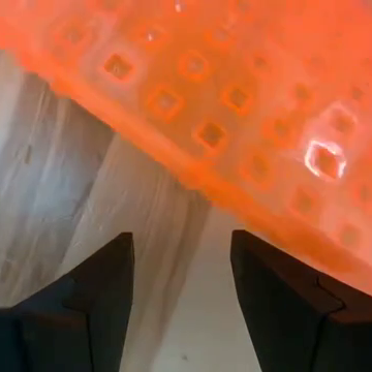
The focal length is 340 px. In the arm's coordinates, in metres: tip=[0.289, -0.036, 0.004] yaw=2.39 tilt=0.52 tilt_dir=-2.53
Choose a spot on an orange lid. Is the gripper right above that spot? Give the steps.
Orange lid: pixel (341, 257)
Going straight down, the gripper lands at: (179, 247)
Offset right in the picture ≈ 0.059 m
Offset up in the picture ≈ -0.005 m
Picture right, in the arm's axes = (cos(yaw), sin(yaw)) = (cos(2.39), sin(2.39)) = (-0.731, 0.683)
Picture up, in the arm's axes = (-sin(yaw), cos(yaw)) = (-0.683, -0.731)
Move = offset right * picture right + offset up * picture up = 0.059 * (-0.731, 0.683) + (-0.005) * (-0.683, -0.731) = (-0.040, 0.044) m
New position = tip + move = (0.289, -0.036) + (-0.040, 0.044) = (0.249, 0.008) m
Distance to move = sqrt((-0.040)^2 + 0.044^2) = 0.059 m
Lined up (within 0.02 m)? 0.059 >= 0.02, so no
